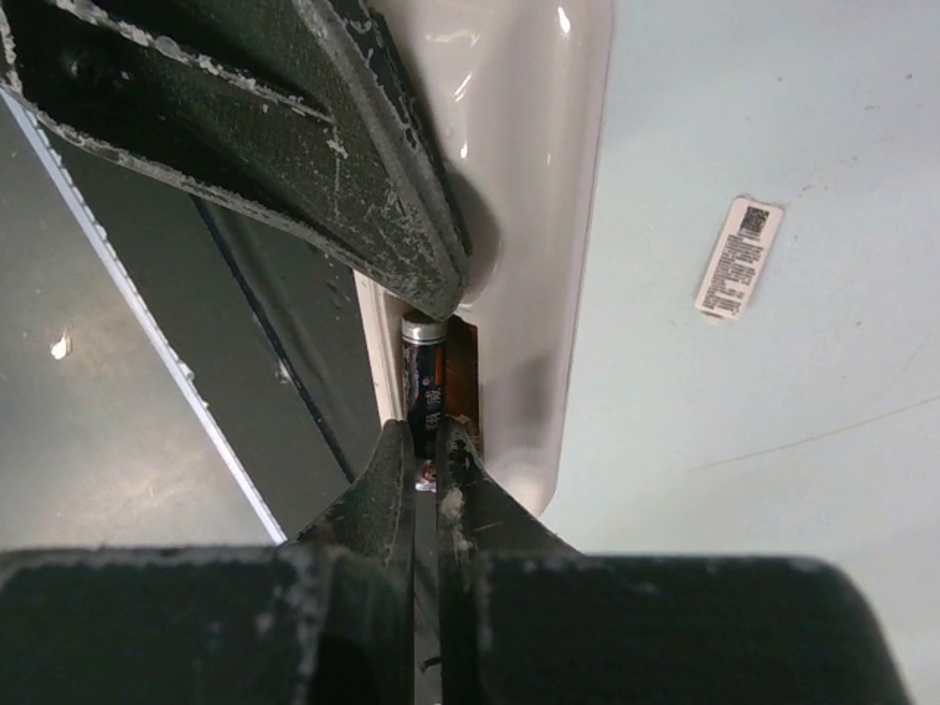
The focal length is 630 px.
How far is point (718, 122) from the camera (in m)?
0.288
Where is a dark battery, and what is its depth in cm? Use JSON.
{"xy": [423, 381], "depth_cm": 13.0}
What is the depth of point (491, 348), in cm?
11.9
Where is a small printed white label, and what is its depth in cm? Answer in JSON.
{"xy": [752, 223], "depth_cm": 29.9}
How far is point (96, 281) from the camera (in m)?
0.356
